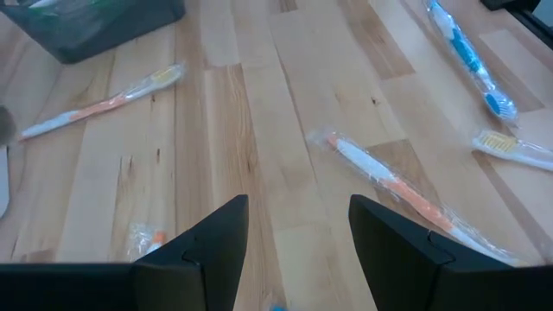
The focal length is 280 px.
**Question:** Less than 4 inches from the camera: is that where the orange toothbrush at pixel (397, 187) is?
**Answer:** No

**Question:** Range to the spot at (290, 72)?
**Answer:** 12.1 inches

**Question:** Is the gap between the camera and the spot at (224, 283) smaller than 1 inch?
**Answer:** No

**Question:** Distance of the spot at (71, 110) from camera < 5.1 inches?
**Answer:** No

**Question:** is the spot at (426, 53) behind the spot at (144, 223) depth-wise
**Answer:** Yes

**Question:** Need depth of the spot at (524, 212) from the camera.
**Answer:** 8.1 inches

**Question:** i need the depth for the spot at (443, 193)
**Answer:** 8.6 inches

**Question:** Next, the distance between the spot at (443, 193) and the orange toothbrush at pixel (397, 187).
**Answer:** 1.4 inches

